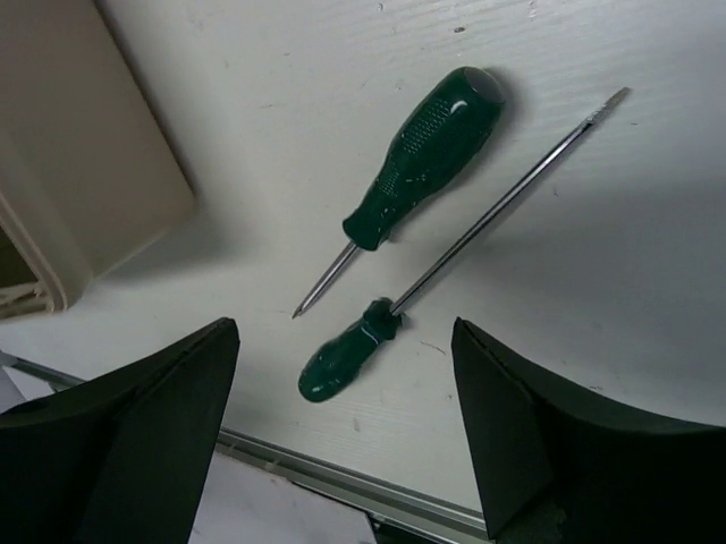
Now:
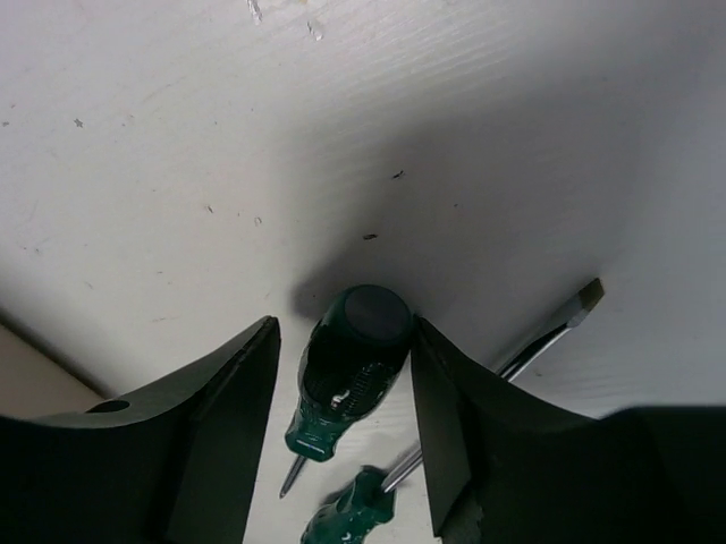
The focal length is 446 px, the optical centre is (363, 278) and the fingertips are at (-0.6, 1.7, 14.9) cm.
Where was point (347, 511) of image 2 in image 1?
[356, 326]
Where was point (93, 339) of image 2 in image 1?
[205, 124]
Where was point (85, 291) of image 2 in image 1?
[220, 69]
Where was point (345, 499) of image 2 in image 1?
[356, 321]
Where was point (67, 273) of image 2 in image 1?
[213, 50]
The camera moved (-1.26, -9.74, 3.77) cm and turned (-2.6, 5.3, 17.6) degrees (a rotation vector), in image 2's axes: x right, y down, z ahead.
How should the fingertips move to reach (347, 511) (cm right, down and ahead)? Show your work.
Match in image 1: (356, 326)
Lens distortion: small
Corrected for the turn = (356, 326) rotated by (2.6, -5.3, -17.6) degrees = (327, 312)
Disparity in y = 312 − 511 = -199 px
Pixels from centre = 312 − 278 = 34 px
Depth = (focal length × move down − pixels from centre × move ahead) / disparity = (446 × (-9.74) − 34 × 3.77) / (-199) = (-4344.04 − 128.18) / (-199) = -4472.22 / (-199) = 22.5 cm
Right of the camera = (x − centre x) × depth / focal length = (347 − 363) × 22.5 / 446 = -0.8 cm
Down from the camera = (y − centre y) × depth / focal length = (511 − 278) × 22.5 / 446 = 11.8 cm
Offset = (right, down, depth) − fingertips = (-0.8, 11.8, 22.5) − (-0.6, 1.7, 14.9) = (-0.2, 10.1, 7.6) cm
If I closed now, would that point be between the fingertips? no
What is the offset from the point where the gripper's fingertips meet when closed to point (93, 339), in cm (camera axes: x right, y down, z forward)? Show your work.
Match in image 1: (205, 124)
Lens distortion: small
Corrected for the turn = (205, 124) rotated by (2.6, -5.3, -17.6) degrees = (109, 159)
Disparity in y = 159 − 339 = -180 px
Pixels from centre = 159 − 278 = -119 px
Depth = (focal length × move down − pixels from centre × move ahead) / disparity = (446 × (-9.74) − (-119) × 3.77) / (-180) = (-4344.04 − (-448.63)) / (-180) = -3895.41 / (-180) = 21.6 cm
Right of the camera = (x − centre x) × depth / focal length = (93 − 363) × 21.6 / 446 = -13.1 cm
Down from the camera = (y − centre y) × depth / focal length = (339 − 278) × 21.6 / 446 = 3.0 cm
Offset = (right, down, depth) − fingertips = (-13.1, 3.0, 21.6) − (-0.6, 1.7, 14.9) = (-12.5, 1.3, 6.7) cm
If I closed now, would that point be between the fingertips? no
